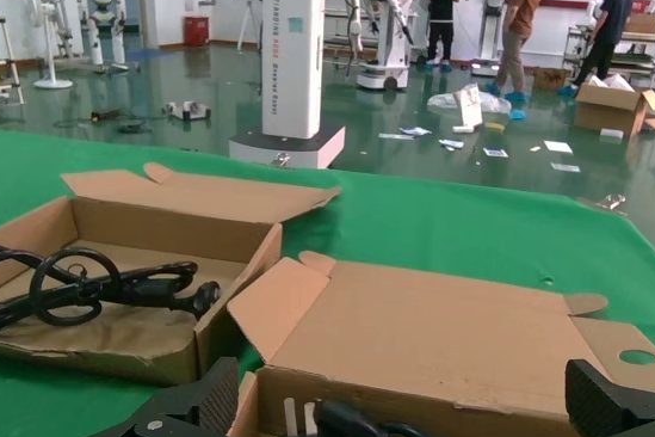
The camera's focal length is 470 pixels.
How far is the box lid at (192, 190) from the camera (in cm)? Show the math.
True span ≈ 30.8 cm
Edge pixels: (63, 174), (315, 207)
Span in pixels = √((315 − 63)² + (207 − 174)²) = 254 px
Distance = focal length × true span / span in pixels = 470 × 30.8 / 254 = 57.0 cm
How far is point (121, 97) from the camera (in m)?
4.423
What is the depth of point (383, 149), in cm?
349.8
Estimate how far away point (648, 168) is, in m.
3.527
